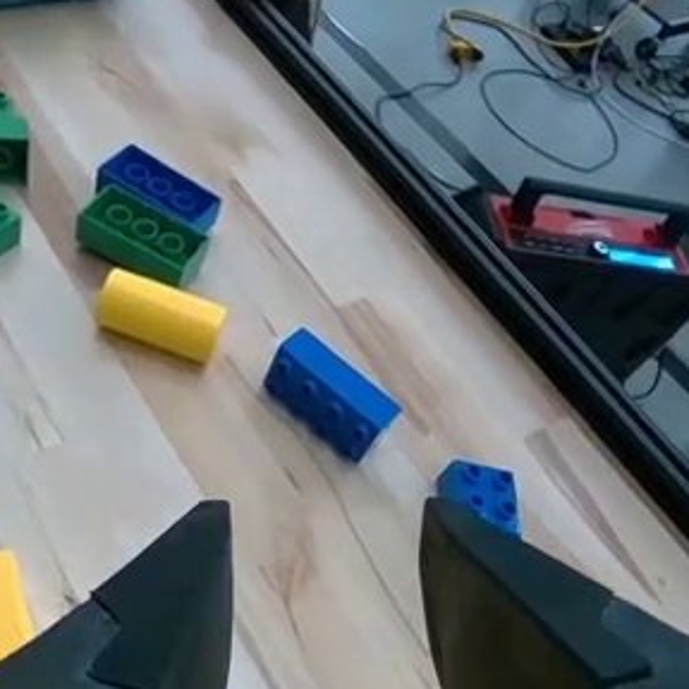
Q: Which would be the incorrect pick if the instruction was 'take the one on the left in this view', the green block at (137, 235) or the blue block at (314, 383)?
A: the blue block
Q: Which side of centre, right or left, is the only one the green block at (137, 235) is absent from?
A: right
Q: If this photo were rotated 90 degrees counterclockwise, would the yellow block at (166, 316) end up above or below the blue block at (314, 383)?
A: below
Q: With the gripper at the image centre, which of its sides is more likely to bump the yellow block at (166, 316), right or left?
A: left
